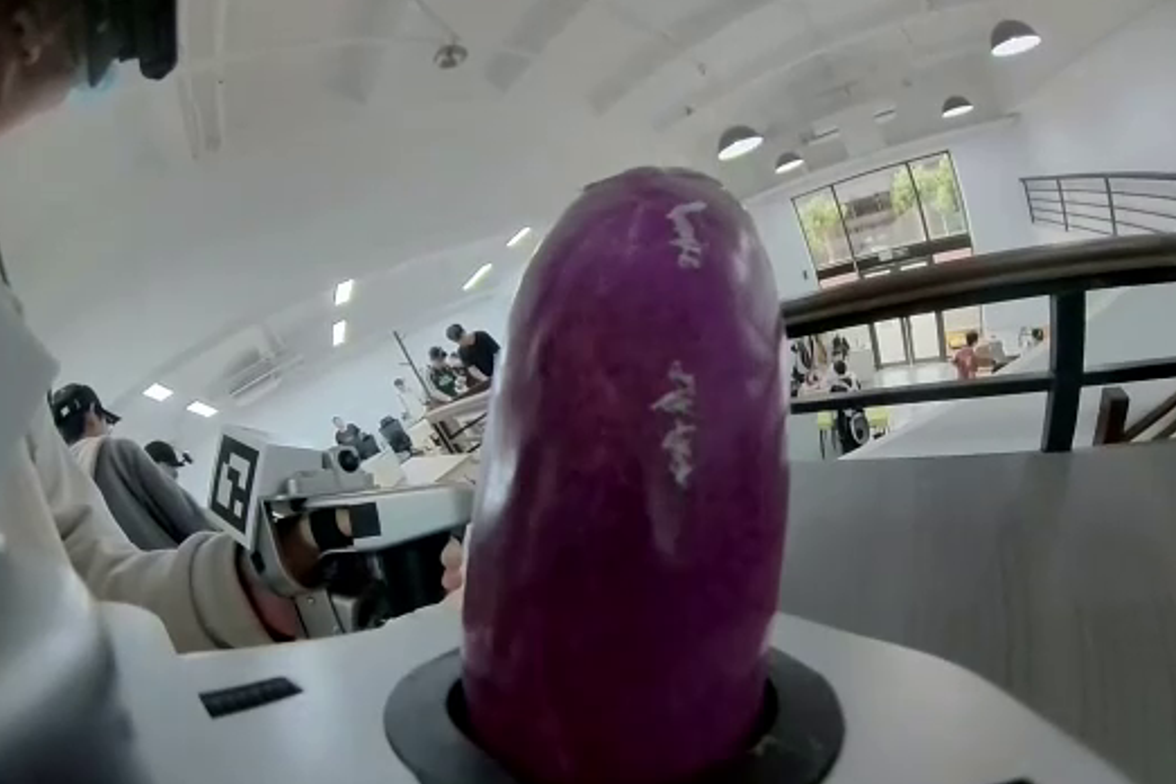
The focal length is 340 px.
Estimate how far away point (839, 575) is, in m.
0.351
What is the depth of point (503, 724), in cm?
5.5
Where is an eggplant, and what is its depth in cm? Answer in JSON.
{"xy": [627, 480], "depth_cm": 5.6}
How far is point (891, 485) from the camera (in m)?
0.436
